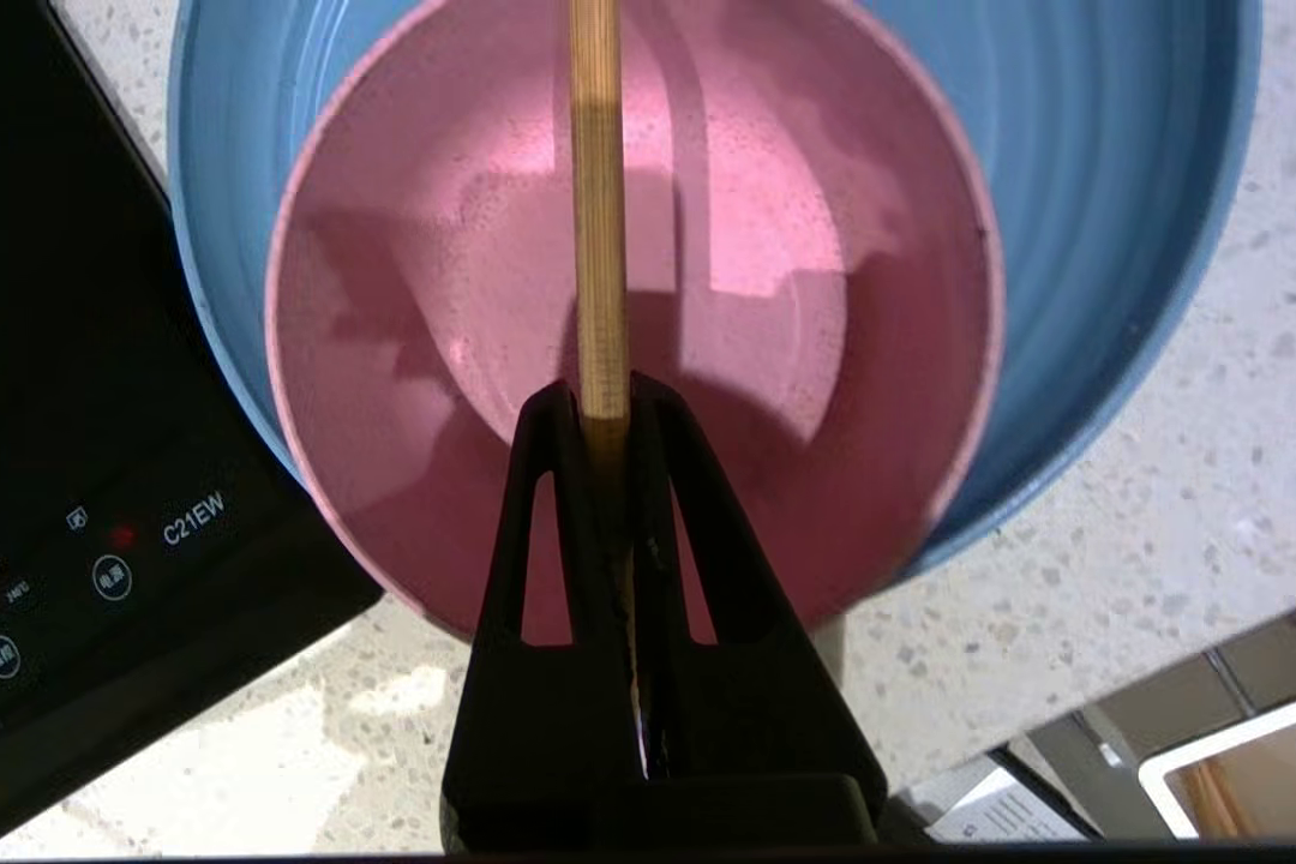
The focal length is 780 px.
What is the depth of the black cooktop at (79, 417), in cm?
21.3
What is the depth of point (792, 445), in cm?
15.9
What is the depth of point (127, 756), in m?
0.215
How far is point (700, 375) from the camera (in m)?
0.165
